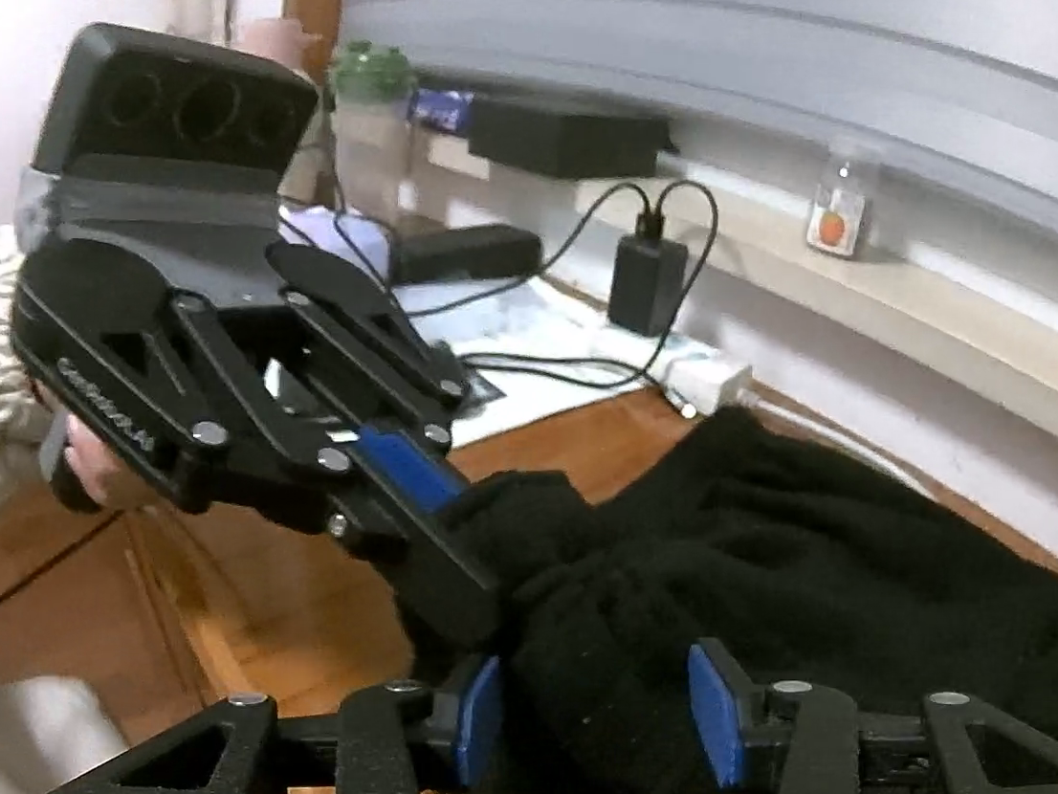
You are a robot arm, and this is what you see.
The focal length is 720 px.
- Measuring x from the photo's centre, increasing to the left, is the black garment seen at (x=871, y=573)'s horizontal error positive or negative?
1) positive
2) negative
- 2
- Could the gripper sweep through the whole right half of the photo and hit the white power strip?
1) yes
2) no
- 1
